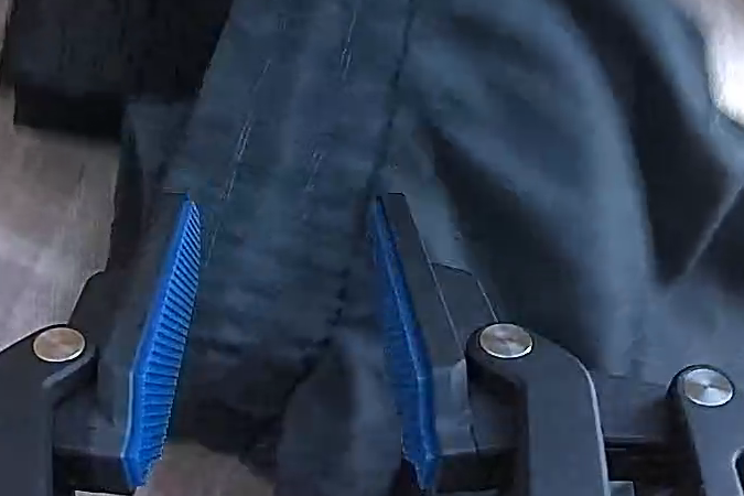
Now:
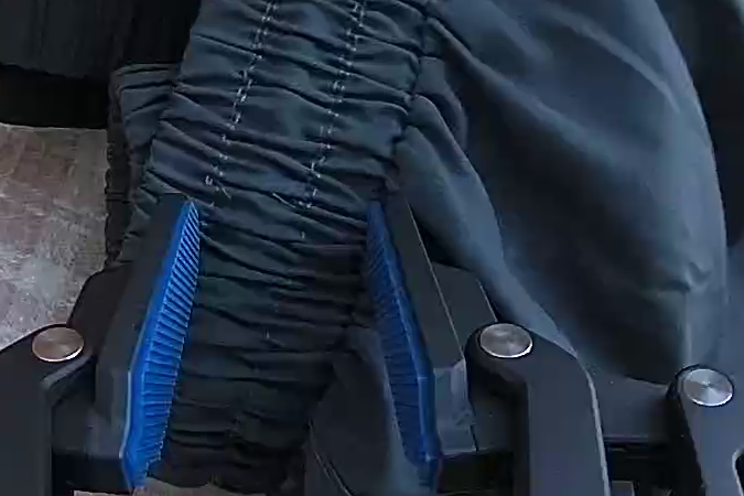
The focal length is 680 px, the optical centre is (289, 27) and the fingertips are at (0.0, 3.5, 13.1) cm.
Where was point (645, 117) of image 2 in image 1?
[583, 166]
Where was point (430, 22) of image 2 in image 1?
[402, 75]
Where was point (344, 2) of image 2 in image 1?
[332, 54]
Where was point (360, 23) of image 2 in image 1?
[345, 72]
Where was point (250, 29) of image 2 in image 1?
[253, 75]
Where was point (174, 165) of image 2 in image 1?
[182, 189]
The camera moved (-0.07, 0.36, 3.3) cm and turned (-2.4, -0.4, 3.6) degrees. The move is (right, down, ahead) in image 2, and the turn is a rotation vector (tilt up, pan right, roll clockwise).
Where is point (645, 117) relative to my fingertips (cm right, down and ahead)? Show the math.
Same point in image 1: (583, 166)
Lens distortion: too large to triangulate
Depth by eye: about 12.4 cm
Right of the camera: about 7.2 cm
Down from the camera: about 1.8 cm
From the fingertips = (right, down, depth) - fingertips = (7.2, 1.8, 12.4) - (0.0, 3.5, 13.1) = (7.2, -1.7, -0.7) cm
Between the fingers? no
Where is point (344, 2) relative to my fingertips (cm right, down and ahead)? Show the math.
Same point in image 1: (332, 54)
Lens distortion: small
Without the rotation = (332, 54) rotated by (2.4, 0.4, -3.6) degrees = (337, 23)
Disparity in y = 23 - 2 = 21 px
Pixels from centre = 23 - 27 = -4 px
Depth = (focal length * move down - pixels from centre * move ahead) / disparity = (680 * 0.36 - (-4) * 3.3) / 21 = (244.8 - (-13.2)) / 21 = 258 / 21 = 12.3 cm
Right of the camera = (x - centre x) * depth / focal length = (344 - 289) * 12.3 / 680 = 1.0 cm
Down from the camera = (y - centre y) * depth / focal length = (2 - 27) * 12.3 / 680 = -0.5 cm
From the fingertips = (right, down, depth) - fingertips = (1.0, -0.5, 12.3) - (0.0, 3.5, 13.1) = (1.0, -4.0, -0.8) cm
Between the fingers? no
